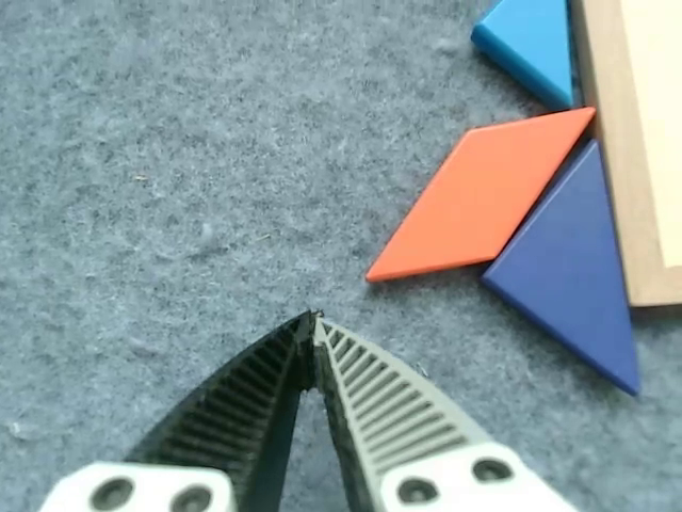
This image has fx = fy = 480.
Measured in 3D, the distance from the orange parallelogram at <486, 193> to the point at <308, 428> is 80 millimeters.
The distance from the camera to the orange parallelogram at <486, 193> is 125 millimeters.
Relative to the camera, the point at <168, 244> sits at a depth of 144 millimeters.
